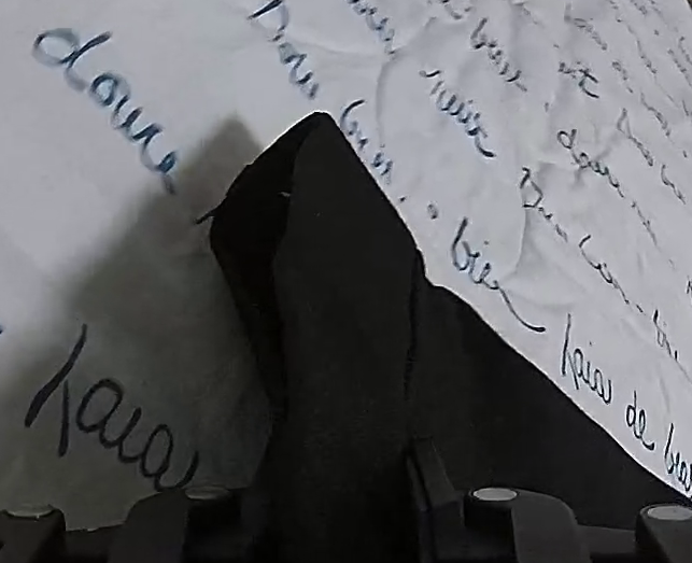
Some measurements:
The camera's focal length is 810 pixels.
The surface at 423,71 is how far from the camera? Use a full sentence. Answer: The camera's distance to the surface at 423,71 comes out to 297 mm.
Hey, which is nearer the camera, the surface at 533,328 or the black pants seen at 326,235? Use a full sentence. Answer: Between the surface at 533,328 and the black pants seen at 326,235, the lens is nearest to the black pants seen at 326,235.
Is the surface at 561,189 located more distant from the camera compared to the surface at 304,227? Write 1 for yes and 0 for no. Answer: 1
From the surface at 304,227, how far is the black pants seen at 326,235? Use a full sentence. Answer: The segment joining the surface at 304,227 and the black pants seen at 326,235 has a length of 6 mm.
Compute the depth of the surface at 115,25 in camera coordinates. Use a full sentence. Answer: The surface at 115,25 lies at roughly 187 mm from the camera.
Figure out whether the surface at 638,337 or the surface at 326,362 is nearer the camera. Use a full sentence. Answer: Of the surface at 326,362 and the surface at 638,337, the lower depth value goes to the surface at 326,362.
